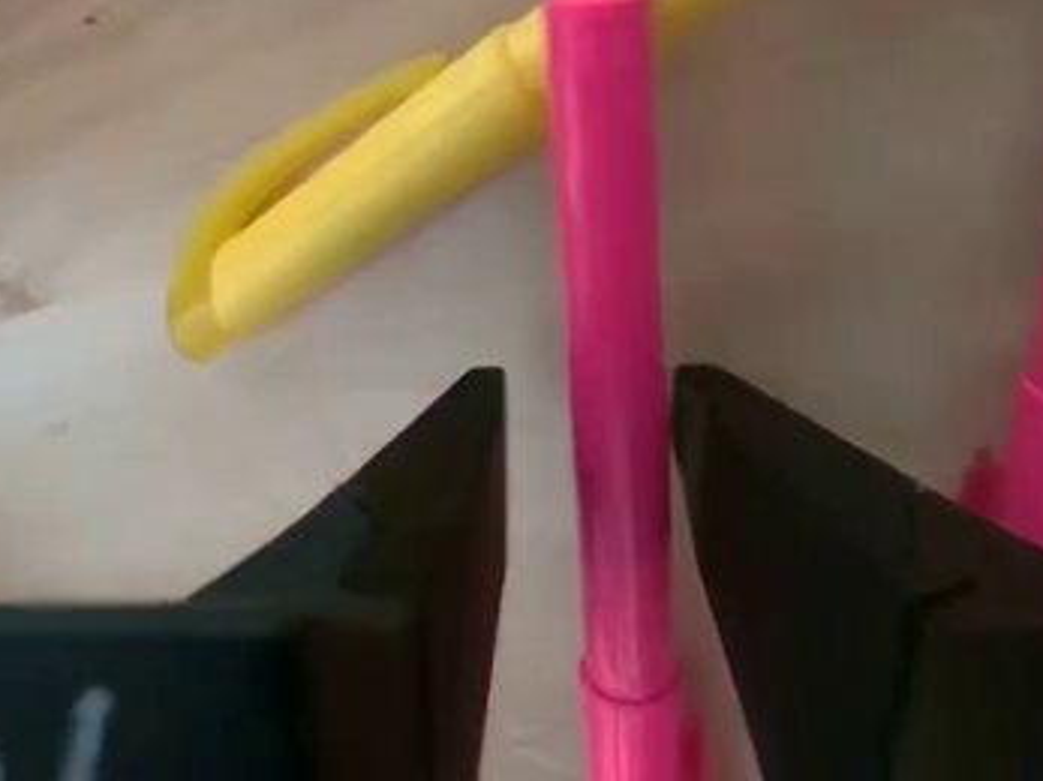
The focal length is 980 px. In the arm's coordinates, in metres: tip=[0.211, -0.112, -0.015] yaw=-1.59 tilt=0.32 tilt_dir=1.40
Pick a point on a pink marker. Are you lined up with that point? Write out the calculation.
Pink marker: pixel (602, 304)
Going straight down, the gripper lands at: (602, 419)
Offset right in the picture ≈ 0.004 m
Offset up in the picture ≈ 0.019 m
Picture right, in the arm's axes = (cos(yaw), sin(yaw)) = (cos(-1.59), sin(-1.59)) = (-0.019, -1.000)
Picture up, in the arm's axes = (-sin(yaw), cos(yaw)) = (1.000, -0.019)
Move = offset right × picture right + offset up × picture up = 0.004 × (-0.019, -1.000) + 0.019 × (1.000, -0.019) = (0.019, -0.004) m
Target = tip + move = (0.211, -0.112) + (0.019, -0.004) = (0.230, -0.116) m
Distance to move = √(0.019² + (-0.004)²) = 0.019 m
Lined up (within 0.02 m)? 0.019 < 0.02, so yes
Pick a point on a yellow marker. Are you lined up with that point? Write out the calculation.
Yellow marker: pixel (416, 160)
Going straight down, the gripper lands at: (602, 419)
Offset right in the picture ≈ -0.019 m
Offset up in the picture ≈ 0.030 m
Picture right, in the arm's axes = (cos(yaw), sin(yaw)) = (cos(-1.59), sin(-1.59)) = (-0.019, -1.000)
Picture up, in the arm's axes = (-sin(yaw), cos(yaw)) = (1.000, -0.019)
Move = offset right × picture right + offset up × picture up = -0.019 × (-0.019, -1.000) + 0.030 × (1.000, -0.019) = (0.030, 0.018) m
Target = tip + move = (0.211, -0.112) + (0.030, 0.018) = (0.241, -0.094) m
Distance to move = √(0.030² + 0.018²) = 0.035 m
Lined up (within 0.02 m)? 0.035 ≥ 0.02, so no
